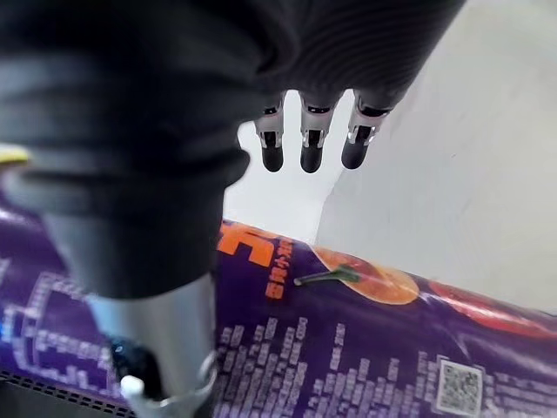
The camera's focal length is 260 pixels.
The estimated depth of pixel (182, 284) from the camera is 6.0 cm.
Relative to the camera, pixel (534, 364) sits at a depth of 8.7 cm.
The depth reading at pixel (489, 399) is 8.3 cm.
